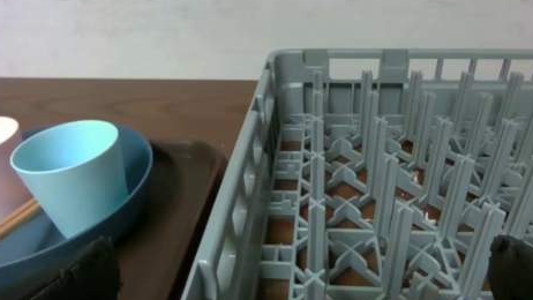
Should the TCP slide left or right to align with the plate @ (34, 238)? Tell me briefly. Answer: Left, that's it.
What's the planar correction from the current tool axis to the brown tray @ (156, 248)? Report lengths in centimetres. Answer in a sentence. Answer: It's 12.0 cm left and 15.1 cm down in the gripper's frame.
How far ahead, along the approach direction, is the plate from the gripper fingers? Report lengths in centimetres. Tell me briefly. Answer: Approx. 18.0 cm.
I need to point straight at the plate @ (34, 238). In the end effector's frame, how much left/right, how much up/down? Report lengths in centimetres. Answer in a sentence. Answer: To center the plate @ (34, 238) on the tool axis, the gripper moves 22.7 cm left and 14.4 cm down.
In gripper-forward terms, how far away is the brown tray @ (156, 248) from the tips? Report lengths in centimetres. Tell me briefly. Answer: 17.7 cm or so.
